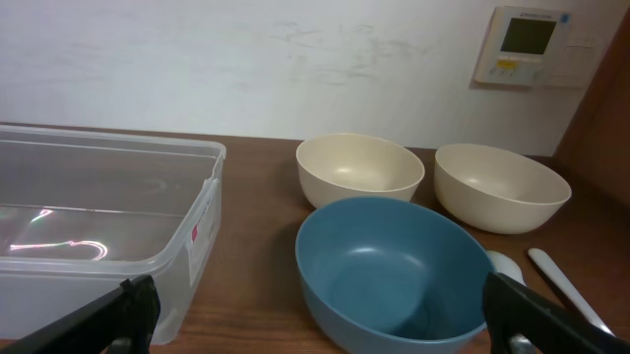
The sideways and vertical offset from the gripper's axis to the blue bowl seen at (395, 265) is 8.5 cm to the right and 15.1 cm down.
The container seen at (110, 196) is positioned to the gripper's left.
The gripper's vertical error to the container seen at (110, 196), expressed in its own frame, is 10.5 cm down.
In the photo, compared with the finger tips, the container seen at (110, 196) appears higher.
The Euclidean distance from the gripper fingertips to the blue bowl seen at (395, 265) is 25.8 cm.
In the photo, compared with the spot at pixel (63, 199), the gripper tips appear lower.
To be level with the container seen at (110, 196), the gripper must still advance 25.4 cm.
